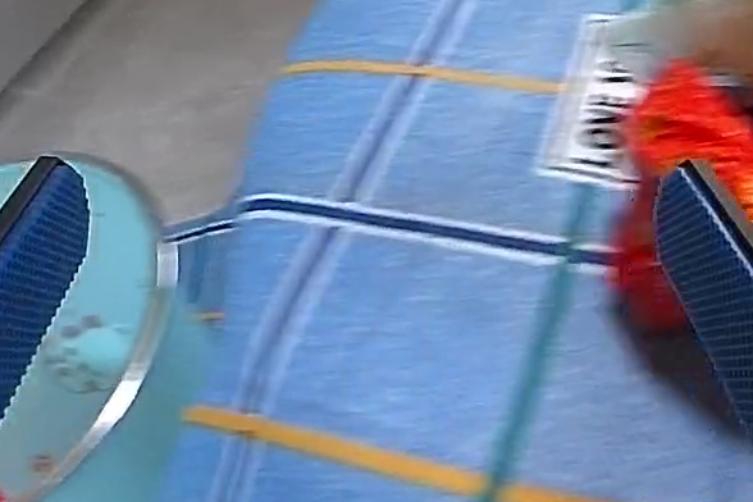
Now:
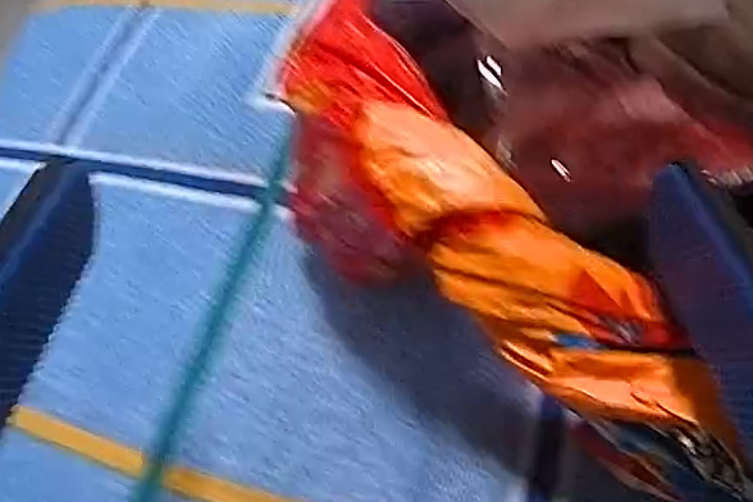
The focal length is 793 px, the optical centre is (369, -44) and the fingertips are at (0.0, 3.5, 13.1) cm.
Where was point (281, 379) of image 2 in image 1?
[603, 407]
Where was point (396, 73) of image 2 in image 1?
out of view
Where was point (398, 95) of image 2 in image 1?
out of view
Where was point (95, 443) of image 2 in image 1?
[430, 469]
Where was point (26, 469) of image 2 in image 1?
[354, 496]
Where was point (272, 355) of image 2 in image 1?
[591, 387]
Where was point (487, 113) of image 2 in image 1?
out of view
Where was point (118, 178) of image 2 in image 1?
[419, 235]
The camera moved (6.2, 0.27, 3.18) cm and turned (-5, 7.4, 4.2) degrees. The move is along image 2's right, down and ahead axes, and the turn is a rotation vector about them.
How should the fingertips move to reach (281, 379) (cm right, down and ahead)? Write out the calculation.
Same point in image 1: (603, 407)
Lens distortion: too large to triangulate
Estimated depth ≈ 15.1 cm
Right of the camera ≈ -1.9 cm
Down from the camera ≈ 9.0 cm
From the fingertips = (right, down, depth) − fingertips = (-1.9, 9.0, 15.1) − (0.0, 3.5, 13.1) = (-1.9, 5.5, 2.0) cm
Between the fingers? no
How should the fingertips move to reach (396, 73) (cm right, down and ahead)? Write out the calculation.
Same point in image 1: out of view, so can't triangulate
Estimated depth ≈ 14.1 cm
Right of the camera = (x − centre x) × depth ÷ focal length = (396 − 369) × 14.1 ÷ 793 = 0.5 cm
Down from the camera = (y − centre y) × depth ÷ focal length = (73 − (-44)) × 14.1 ÷ 793 = 2.1 cm
From the fingertips = (right, down, depth) − fingertips = (0.5, 2.1, 14.1) − (0.0, 3.5, 13.1) = (0.5, -1.4, 1.0) cm
Between the fingers? maybe
